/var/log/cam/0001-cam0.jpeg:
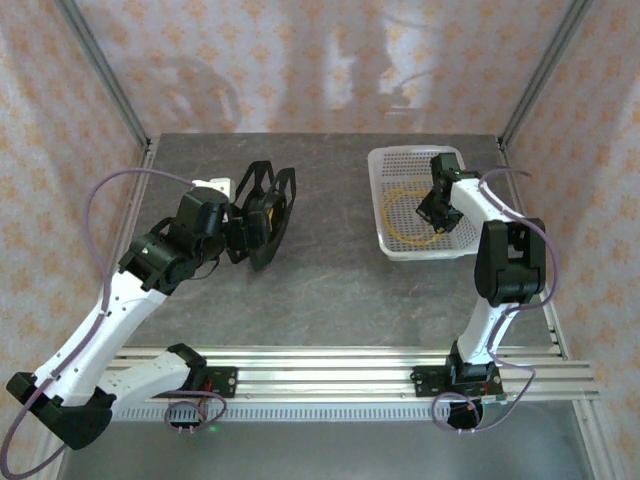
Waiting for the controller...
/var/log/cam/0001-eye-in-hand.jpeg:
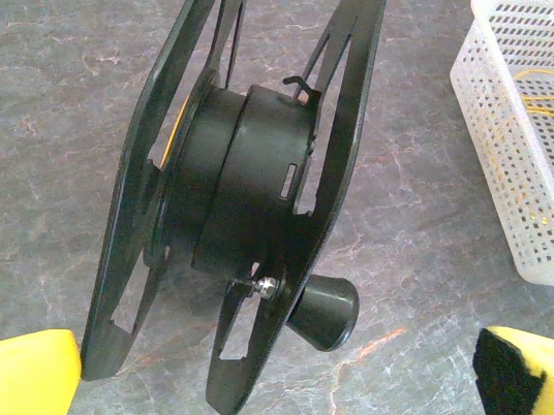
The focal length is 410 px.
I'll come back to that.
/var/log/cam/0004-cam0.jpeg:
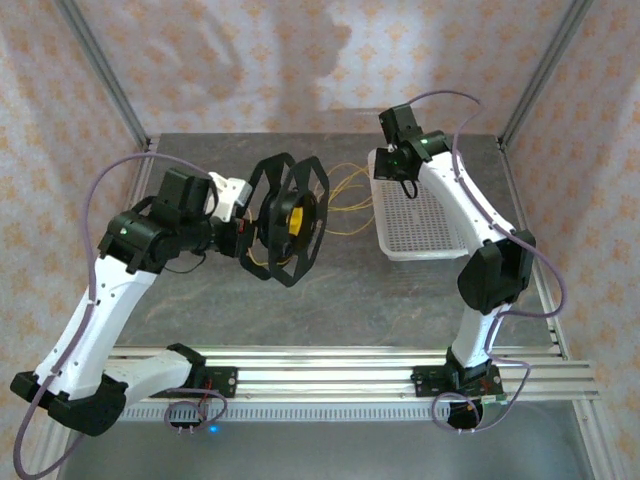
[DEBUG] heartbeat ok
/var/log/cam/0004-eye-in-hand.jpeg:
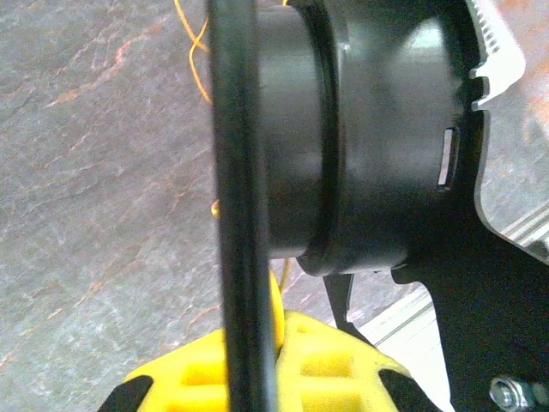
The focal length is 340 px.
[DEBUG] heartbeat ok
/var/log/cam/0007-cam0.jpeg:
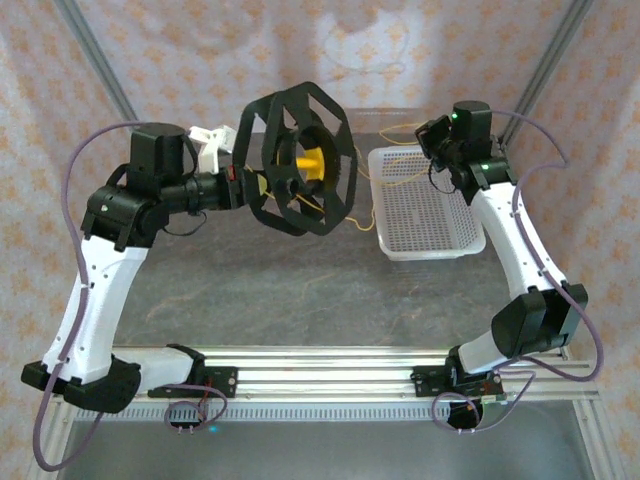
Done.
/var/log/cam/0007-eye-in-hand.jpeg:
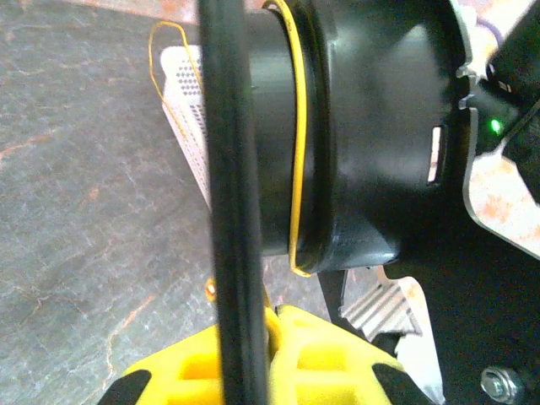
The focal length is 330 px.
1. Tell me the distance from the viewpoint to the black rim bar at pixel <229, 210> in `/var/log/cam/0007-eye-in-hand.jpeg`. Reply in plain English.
4.1 cm, roughly.
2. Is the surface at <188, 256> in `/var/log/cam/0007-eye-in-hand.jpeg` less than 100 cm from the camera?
Yes.
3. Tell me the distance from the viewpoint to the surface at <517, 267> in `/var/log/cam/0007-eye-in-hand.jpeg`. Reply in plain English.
8.1 cm from the camera.
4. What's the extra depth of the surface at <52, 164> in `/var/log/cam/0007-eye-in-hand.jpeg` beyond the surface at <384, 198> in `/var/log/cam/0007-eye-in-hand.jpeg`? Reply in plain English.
About 35.1 cm.
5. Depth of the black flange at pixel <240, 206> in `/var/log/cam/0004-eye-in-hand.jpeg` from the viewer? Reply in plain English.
Close to 4.1 cm.
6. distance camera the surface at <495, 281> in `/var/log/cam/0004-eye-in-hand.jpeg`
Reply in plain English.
Roughly 8.9 cm from the viewpoint.
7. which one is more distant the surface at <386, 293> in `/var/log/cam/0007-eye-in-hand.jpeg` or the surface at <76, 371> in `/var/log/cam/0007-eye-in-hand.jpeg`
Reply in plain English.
The surface at <386, 293> in `/var/log/cam/0007-eye-in-hand.jpeg`, it's more distant.
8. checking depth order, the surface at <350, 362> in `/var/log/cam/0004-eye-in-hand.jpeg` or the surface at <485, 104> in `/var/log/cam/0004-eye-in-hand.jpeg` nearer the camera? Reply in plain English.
That's the surface at <350, 362> in `/var/log/cam/0004-eye-in-hand.jpeg`.
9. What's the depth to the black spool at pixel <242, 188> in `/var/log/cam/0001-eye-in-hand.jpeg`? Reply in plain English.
It's roughly 19.9 cm from the lens.
